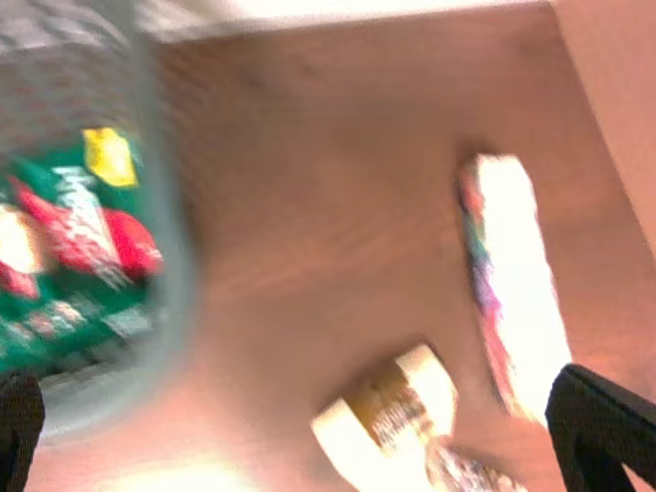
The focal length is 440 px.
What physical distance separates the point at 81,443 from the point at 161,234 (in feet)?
1.13

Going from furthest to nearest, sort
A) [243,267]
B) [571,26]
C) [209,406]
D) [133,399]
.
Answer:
[571,26]
[243,267]
[209,406]
[133,399]

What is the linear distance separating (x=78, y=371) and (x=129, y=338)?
4.6 centimetres

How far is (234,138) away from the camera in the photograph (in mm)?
548

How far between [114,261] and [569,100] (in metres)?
0.62

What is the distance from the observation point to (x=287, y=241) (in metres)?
0.53

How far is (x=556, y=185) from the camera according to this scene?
0.59 m

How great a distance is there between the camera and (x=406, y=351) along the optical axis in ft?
1.68

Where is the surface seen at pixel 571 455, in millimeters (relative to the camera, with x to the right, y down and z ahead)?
(48, 41, 89)

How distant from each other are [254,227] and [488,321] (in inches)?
11.38

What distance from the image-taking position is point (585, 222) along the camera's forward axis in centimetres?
58.3

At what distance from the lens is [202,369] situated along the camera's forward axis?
0.48 metres

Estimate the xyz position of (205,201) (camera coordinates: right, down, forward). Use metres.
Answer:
(-0.147, -0.053, 0.523)

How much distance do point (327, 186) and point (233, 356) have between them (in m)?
0.23

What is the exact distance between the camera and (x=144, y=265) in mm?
397

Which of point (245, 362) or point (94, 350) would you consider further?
point (245, 362)

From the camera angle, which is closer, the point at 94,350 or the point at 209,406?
the point at 94,350

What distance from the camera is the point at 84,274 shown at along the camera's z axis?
378 millimetres

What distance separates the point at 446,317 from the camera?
1.733 feet

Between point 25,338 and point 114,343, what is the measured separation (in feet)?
0.23

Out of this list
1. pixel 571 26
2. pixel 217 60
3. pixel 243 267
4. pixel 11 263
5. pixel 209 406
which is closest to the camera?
pixel 11 263

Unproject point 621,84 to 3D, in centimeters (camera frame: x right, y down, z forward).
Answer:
(37.4, -20.7, 58.1)

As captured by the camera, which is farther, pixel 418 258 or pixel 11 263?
pixel 418 258
